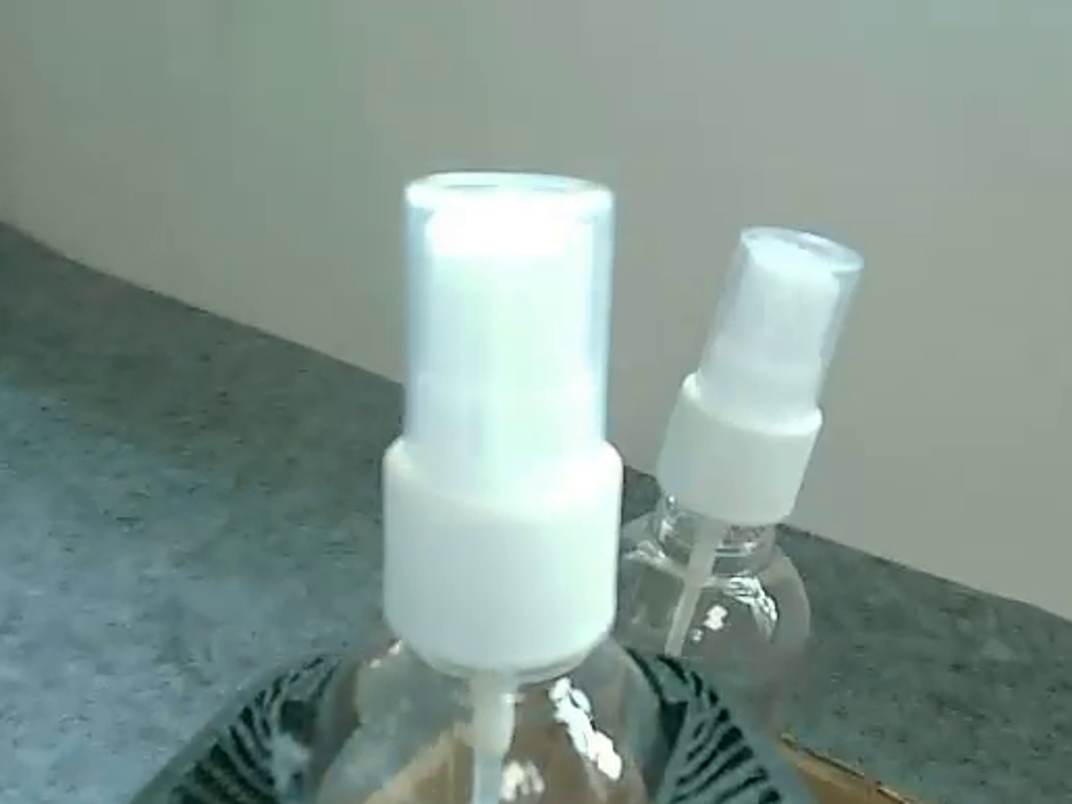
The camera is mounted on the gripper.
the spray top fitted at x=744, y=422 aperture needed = 1.8 cm
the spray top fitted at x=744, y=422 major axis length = 4.4 cm
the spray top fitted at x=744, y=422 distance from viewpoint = 13.8 cm
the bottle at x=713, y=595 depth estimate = 15.3 cm
